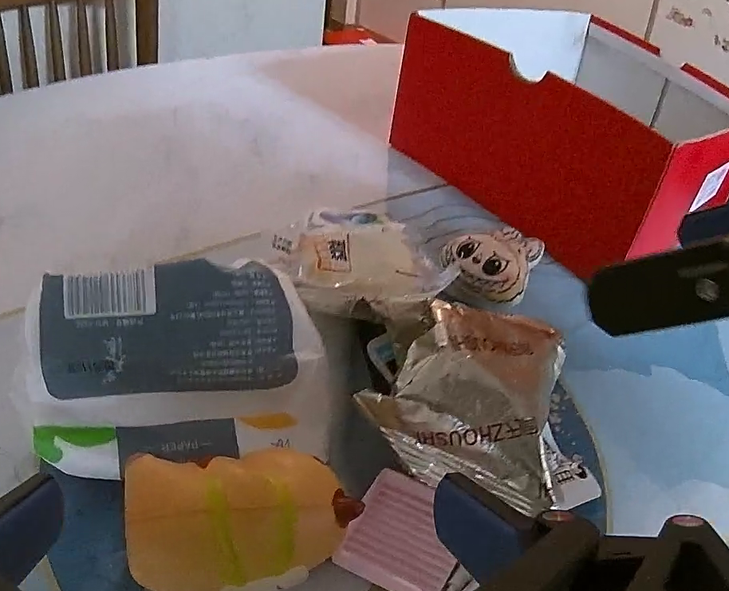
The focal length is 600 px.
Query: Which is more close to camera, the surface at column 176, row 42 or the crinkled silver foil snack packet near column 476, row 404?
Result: crinkled silver foil snack packet near column 476, row 404
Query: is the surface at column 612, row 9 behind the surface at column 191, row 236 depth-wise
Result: yes
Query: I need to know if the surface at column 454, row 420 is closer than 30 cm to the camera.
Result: yes
